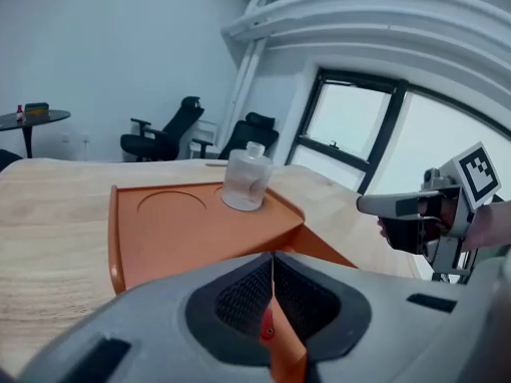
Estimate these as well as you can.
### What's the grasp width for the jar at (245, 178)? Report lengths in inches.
2.2 in

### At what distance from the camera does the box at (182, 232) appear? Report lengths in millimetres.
136 mm

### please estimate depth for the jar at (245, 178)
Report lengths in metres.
0.191 m

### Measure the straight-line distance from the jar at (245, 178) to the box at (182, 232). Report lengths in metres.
0.096 m

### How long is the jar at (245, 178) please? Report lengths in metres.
0.093 m

